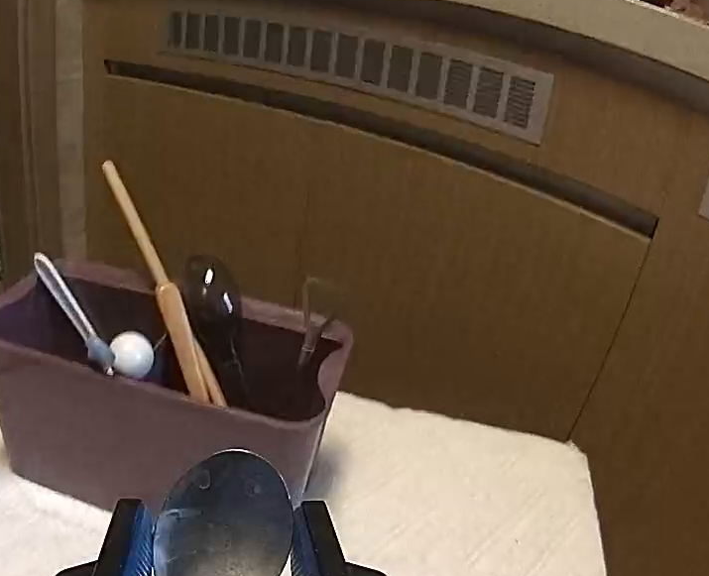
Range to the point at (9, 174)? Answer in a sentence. The point at (9, 174) has a depth from the camera of 100.2 centimeters.
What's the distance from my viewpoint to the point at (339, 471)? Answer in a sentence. The z-distance from the camera to the point at (339, 471) is 37.7 centimeters.
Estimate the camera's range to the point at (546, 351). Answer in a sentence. Looking through the camera, the point at (546, 351) is about 73.5 centimeters away.
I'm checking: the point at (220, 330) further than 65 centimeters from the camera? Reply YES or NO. NO.
